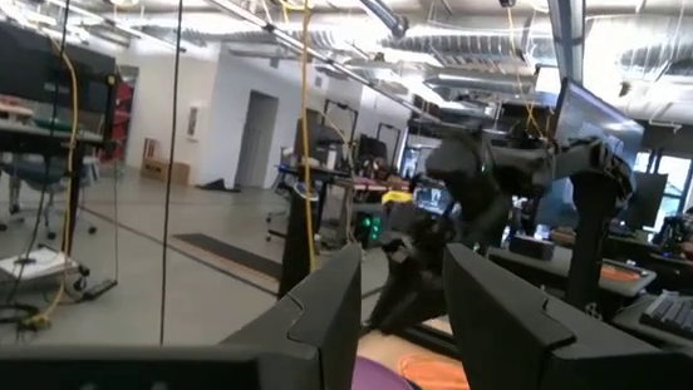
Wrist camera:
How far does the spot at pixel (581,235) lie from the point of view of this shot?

Roughly 66.2 centimeters.

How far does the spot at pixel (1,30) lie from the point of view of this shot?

Roughly 227.9 centimeters.

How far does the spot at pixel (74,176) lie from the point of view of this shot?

Roughly 276.2 centimeters.

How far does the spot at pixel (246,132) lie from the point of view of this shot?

Roughly 700.7 centimeters.

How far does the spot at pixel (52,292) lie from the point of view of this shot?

Roughly 272.8 centimeters.

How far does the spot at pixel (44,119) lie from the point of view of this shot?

Roughly 257.1 centimeters.

